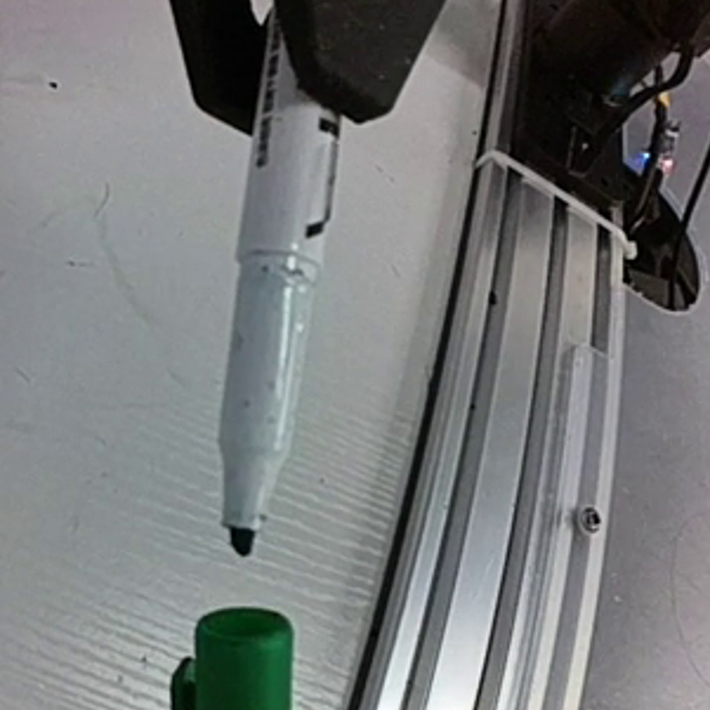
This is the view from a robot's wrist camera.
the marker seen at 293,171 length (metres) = 0.052
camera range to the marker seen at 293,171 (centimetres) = 8.4
